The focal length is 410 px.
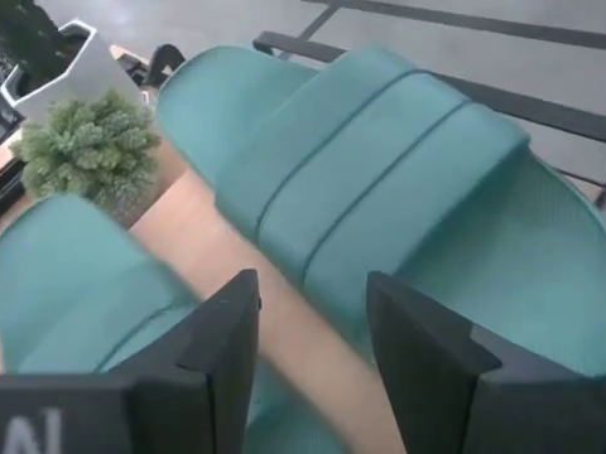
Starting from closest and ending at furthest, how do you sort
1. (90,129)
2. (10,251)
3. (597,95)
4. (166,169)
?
(10,251), (90,129), (166,169), (597,95)

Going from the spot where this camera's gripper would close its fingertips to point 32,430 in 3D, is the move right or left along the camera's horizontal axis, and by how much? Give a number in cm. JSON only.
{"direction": "left", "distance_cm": 2.8}

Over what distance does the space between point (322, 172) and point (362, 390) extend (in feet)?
0.280

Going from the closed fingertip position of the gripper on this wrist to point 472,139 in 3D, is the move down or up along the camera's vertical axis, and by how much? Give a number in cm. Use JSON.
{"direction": "up", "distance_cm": 4.9}

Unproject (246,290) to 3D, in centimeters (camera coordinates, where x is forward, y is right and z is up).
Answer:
(8.7, -1.2, -1.3)

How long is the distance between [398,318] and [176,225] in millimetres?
185

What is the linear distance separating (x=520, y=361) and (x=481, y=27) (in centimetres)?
194.0

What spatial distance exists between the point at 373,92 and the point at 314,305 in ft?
0.281

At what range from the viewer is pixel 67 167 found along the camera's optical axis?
0.388 metres

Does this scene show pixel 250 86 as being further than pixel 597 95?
No

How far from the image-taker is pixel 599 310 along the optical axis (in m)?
0.130

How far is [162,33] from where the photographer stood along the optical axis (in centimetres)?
259.3

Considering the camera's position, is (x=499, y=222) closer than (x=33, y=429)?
No

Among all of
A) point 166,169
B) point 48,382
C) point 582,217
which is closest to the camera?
point 48,382

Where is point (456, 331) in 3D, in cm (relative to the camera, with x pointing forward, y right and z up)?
(7.1, 2.6, -1.8)

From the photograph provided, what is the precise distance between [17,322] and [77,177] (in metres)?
0.229

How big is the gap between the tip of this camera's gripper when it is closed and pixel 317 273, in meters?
0.030

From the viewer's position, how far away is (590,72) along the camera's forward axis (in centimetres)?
140.3

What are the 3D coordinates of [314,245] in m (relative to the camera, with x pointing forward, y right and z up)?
(0.142, 0.004, -0.006)

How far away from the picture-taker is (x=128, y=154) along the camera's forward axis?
1.328 feet

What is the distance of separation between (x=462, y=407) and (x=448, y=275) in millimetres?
83

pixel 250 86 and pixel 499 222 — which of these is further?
pixel 250 86

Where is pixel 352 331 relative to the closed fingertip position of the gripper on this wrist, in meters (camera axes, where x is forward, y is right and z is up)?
(0.031, 0.013, -0.017)

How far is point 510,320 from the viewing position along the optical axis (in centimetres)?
13.4

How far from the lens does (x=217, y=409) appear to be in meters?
0.056

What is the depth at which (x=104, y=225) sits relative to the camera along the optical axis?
216mm

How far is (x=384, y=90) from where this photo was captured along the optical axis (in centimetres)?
16.3
